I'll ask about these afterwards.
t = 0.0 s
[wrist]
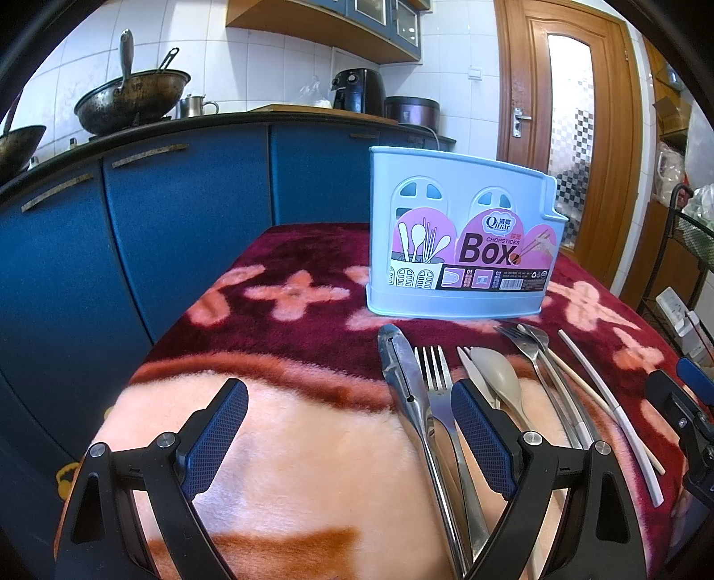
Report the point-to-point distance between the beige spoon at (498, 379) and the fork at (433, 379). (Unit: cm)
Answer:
4.3
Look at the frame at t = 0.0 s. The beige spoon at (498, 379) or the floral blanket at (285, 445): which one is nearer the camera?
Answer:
floral blanket
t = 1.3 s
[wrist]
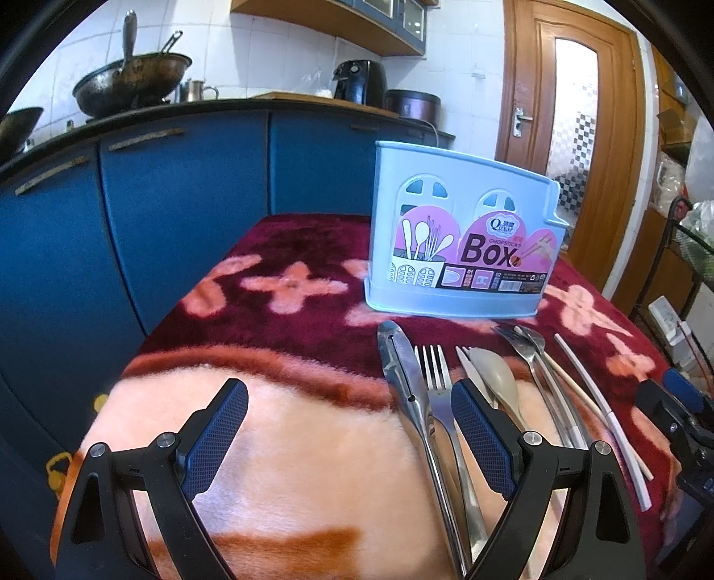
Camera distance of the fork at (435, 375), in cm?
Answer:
16.7
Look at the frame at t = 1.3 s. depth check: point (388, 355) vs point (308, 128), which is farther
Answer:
point (308, 128)
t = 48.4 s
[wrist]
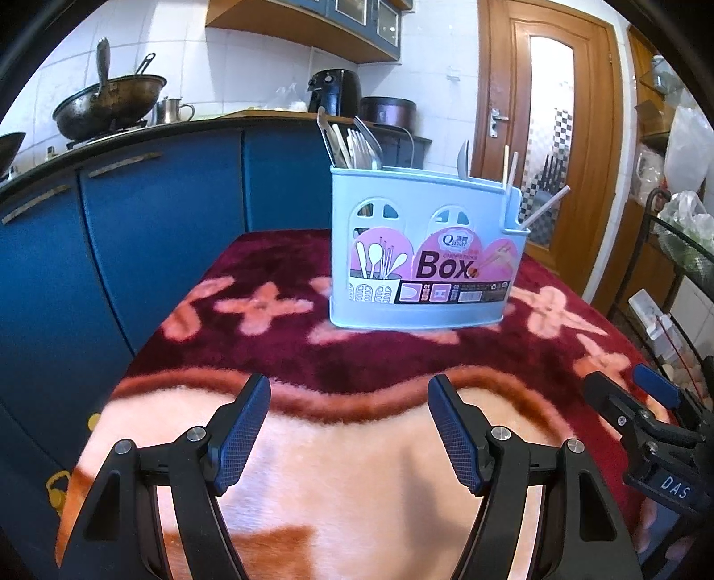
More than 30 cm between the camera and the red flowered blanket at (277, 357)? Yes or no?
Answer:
no
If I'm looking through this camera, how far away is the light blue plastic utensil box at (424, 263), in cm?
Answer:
22.1
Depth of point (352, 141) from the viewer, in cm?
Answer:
20.9
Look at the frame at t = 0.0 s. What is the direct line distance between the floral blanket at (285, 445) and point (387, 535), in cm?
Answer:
6.7
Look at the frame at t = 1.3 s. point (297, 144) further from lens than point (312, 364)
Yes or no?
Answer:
yes
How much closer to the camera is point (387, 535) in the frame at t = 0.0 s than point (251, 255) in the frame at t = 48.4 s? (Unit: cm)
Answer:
30.3
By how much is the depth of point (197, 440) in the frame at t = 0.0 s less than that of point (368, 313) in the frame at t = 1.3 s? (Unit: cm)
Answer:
16.5
